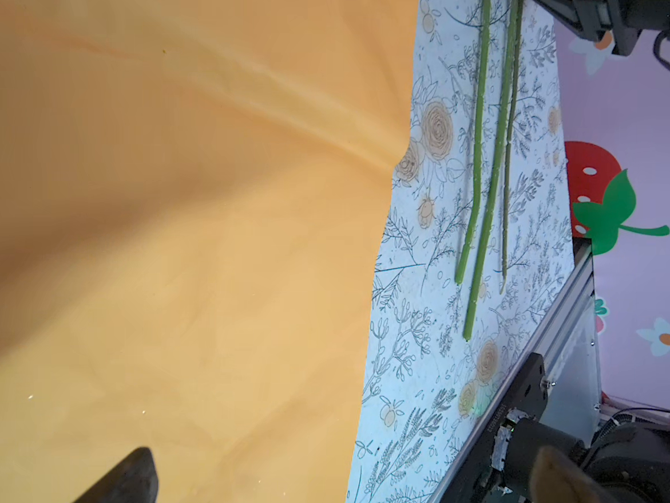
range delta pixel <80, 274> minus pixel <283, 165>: -5 cm.
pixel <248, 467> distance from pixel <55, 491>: 8 cm.
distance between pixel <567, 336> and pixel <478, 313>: 23 cm.
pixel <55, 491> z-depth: 14 cm.
